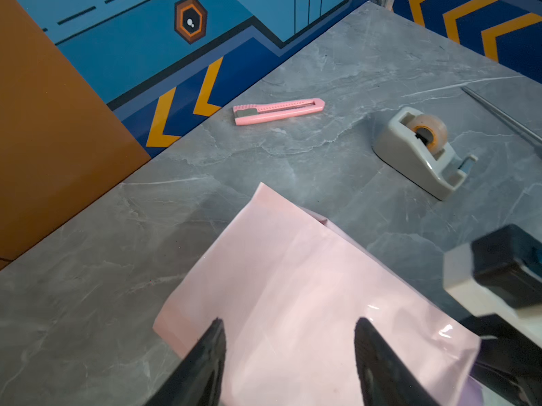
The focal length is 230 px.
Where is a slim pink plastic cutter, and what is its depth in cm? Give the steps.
Position in the image: (278, 111)
Edge pixels: (234, 116), (324, 107)
Span in pixels = sqrt((324 - 234)**2 + (116 - 107)**2) = 90 px
True span ~ 13.7 cm
Depth = focal length * true span / span in pixels = 230 * 13.7 / 90 = 35.0 cm
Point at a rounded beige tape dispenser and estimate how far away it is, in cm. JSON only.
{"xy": [423, 149], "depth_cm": 28.4}
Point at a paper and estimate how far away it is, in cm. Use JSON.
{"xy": [291, 283], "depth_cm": 18.2}
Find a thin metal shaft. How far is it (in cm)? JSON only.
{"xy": [520, 126], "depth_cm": 34.2}
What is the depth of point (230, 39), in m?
0.34
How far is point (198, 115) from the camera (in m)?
0.37
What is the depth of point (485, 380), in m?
0.18
